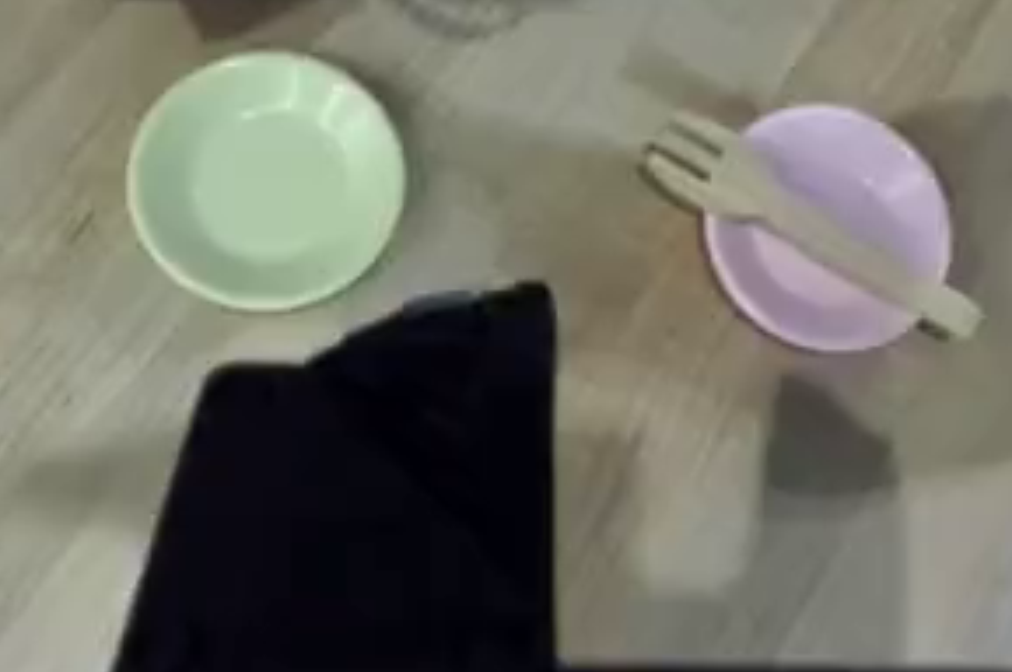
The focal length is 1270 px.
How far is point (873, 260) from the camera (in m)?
0.389
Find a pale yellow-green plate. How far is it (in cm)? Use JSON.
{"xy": [264, 166], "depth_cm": 38.0}
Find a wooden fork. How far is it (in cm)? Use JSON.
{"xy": [705, 169], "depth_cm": 38.9}
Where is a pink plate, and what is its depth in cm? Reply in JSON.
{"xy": [838, 155], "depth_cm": 40.6}
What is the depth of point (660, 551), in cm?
37.4
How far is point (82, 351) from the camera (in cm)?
36.4
